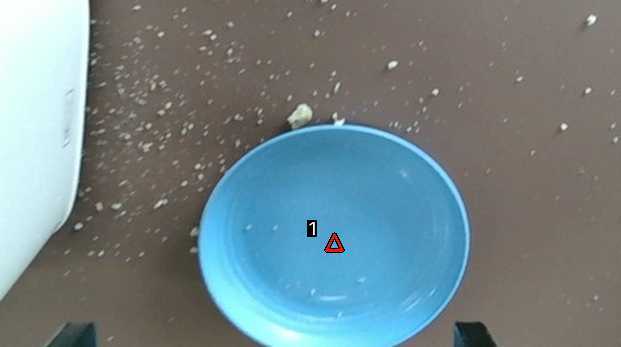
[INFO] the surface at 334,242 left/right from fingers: Right: 2.4 cm
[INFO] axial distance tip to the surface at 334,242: 29.0 cm
